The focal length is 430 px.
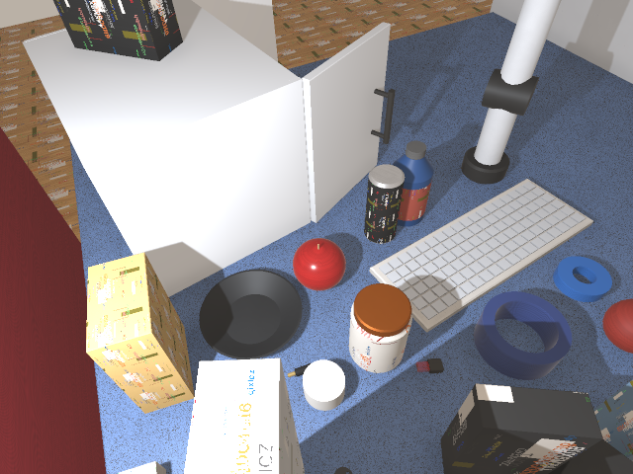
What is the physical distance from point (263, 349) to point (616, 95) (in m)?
0.957

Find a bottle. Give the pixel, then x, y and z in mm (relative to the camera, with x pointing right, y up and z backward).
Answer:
(414,184), at (152, 82, -681)

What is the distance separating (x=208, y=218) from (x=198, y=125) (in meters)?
0.151

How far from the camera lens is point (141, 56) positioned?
61.7cm

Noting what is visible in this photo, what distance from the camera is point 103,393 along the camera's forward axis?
1.878 feet

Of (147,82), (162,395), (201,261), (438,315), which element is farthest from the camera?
(201,261)

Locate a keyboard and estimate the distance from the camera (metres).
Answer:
(479, 251), 0.695 metres

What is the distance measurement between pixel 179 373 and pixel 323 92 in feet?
1.361

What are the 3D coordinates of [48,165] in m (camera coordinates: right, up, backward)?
(-1.522, 0.408, -2.355)

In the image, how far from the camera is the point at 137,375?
1.574ft

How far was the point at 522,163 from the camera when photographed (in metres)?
0.854

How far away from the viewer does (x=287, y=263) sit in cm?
71.1

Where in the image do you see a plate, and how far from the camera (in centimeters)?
[250, 314], 64.4 centimeters

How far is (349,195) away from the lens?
2.666 ft

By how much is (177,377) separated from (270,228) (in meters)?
0.289

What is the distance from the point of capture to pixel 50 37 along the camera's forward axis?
68.6 centimetres

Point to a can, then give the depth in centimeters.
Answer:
(383, 202), 65.5 centimeters

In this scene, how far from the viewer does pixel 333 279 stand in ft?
2.078

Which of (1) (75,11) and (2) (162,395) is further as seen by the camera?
(1) (75,11)

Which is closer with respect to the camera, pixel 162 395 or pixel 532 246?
pixel 162 395

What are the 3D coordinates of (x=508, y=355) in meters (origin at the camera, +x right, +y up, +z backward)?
(0.237, -0.146, -0.548)
